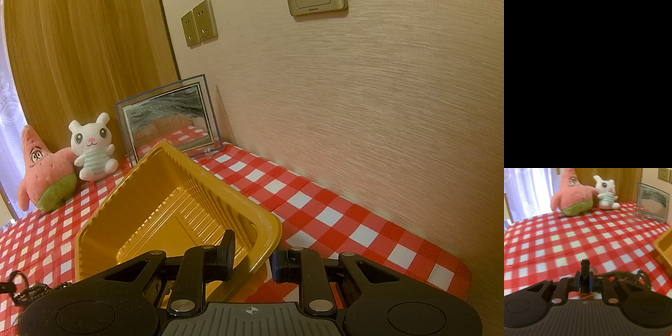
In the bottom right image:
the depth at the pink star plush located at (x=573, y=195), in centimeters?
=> approximately 32.8 cm
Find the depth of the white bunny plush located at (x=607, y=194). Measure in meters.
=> approximately 0.398 m
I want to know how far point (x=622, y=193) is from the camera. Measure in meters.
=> approximately 0.517 m
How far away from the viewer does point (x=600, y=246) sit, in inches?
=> approximately 11.1 in
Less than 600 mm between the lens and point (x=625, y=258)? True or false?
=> true
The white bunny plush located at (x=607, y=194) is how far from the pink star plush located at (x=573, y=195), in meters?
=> approximately 0.173 m
